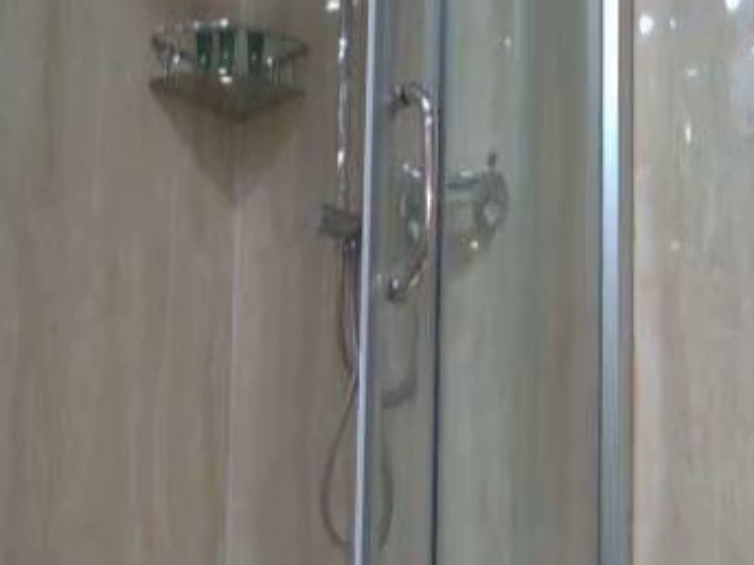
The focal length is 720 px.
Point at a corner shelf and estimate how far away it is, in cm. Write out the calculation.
Pixel: (229, 66)
Edges: (154, 49), (301, 85)
Apparent size = sqrt((301 - 154)^2 + (85 - 49)^2) = 151 px
Real size: about 30.2 cm
Distance from the camera = focal length * real size / apparent size = 720 * 30.2 / 151 = 144.0 cm
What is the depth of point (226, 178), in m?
1.552
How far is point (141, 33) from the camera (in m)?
1.412
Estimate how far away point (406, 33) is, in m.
1.182
